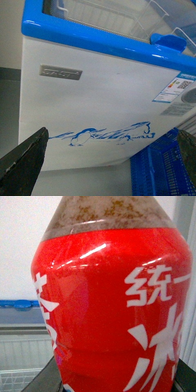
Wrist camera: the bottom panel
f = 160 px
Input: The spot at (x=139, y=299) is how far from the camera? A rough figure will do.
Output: 6 cm.
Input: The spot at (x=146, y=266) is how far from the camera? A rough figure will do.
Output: 6 cm.
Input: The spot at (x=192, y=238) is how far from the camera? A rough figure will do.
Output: 60 cm.
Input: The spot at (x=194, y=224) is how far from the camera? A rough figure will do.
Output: 59 cm.
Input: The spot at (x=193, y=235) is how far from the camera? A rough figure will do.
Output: 60 cm.
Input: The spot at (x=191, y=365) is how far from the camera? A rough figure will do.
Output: 64 cm.
